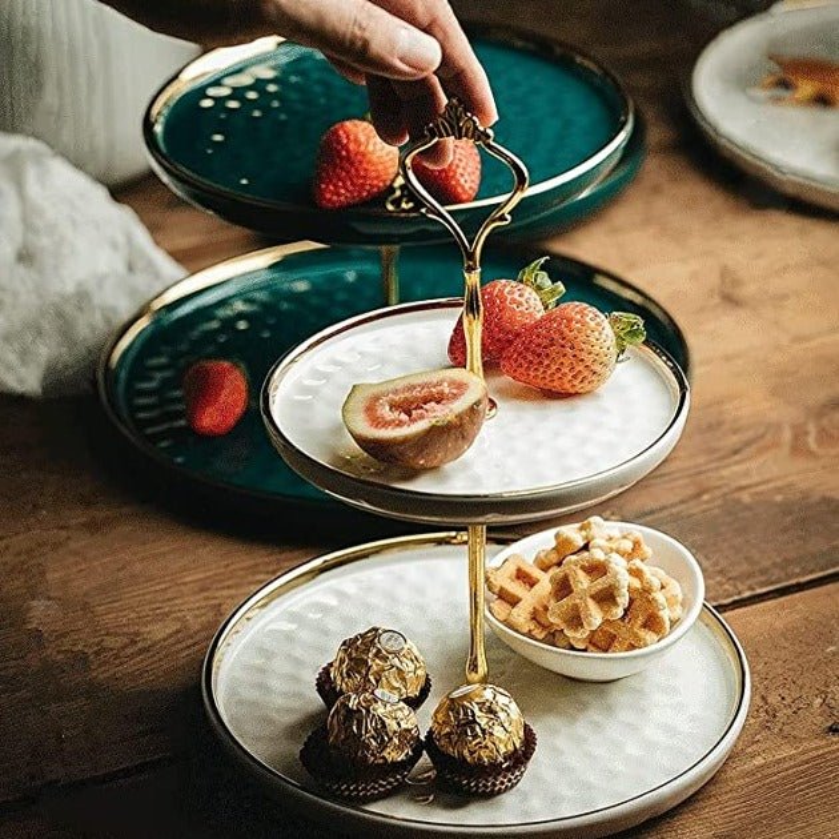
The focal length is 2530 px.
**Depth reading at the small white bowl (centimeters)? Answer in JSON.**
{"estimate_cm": 96.6}

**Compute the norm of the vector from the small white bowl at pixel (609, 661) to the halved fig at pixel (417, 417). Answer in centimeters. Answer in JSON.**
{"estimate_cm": 15.5}

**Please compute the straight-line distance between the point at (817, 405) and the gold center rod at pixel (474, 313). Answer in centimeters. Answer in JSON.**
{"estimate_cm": 40.6}

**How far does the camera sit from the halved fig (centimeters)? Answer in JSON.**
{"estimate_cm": 86.6}

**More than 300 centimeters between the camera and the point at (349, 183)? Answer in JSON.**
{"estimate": false}

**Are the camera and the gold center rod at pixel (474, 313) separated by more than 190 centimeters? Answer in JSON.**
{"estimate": false}

